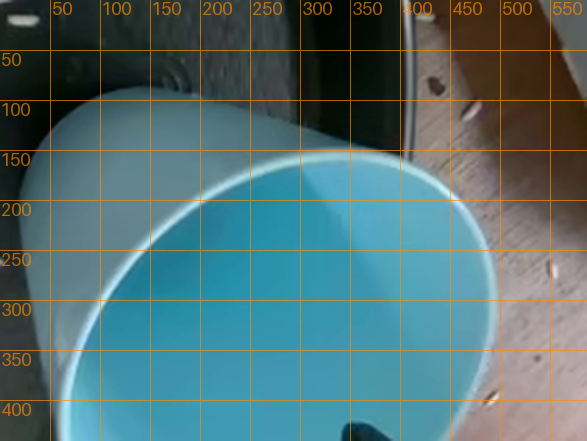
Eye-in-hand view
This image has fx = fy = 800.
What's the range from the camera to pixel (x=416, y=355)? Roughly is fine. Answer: Around 159 mm.
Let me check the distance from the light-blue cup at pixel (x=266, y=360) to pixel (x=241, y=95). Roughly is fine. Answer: Around 67 mm.
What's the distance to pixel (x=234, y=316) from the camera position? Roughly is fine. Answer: Around 189 mm.
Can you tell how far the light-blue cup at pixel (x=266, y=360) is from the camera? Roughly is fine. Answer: Around 178 mm.
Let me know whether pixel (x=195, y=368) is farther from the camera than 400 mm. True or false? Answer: False.
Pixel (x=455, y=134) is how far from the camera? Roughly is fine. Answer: Around 247 mm.
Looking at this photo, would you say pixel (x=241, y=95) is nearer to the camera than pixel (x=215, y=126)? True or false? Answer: False.
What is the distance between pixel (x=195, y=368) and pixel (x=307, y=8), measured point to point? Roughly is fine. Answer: Around 92 mm.
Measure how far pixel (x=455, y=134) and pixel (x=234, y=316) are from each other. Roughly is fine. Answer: Around 96 mm.
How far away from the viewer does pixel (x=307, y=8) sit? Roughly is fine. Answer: Around 202 mm.
